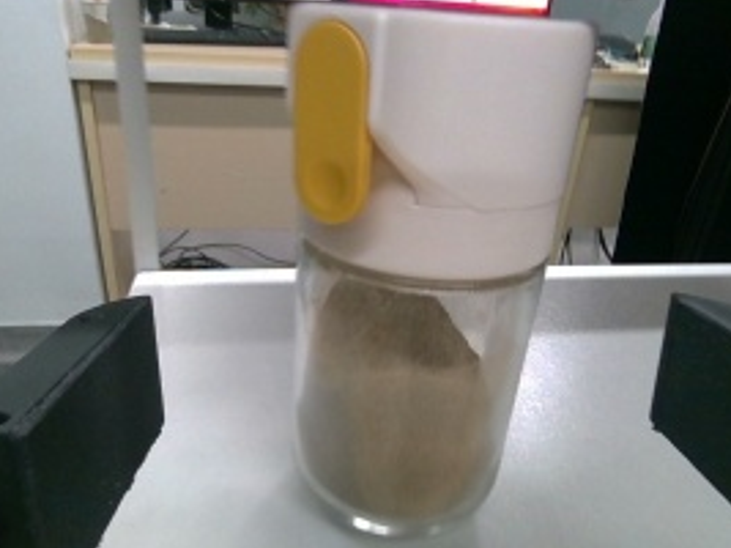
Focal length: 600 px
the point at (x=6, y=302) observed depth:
4.4 ft
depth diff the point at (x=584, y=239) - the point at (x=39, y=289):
0.9 ft
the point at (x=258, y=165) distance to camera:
4.3 ft
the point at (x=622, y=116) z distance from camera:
4.8 ft
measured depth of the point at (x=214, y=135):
4.1 ft
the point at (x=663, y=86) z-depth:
4.3 ft
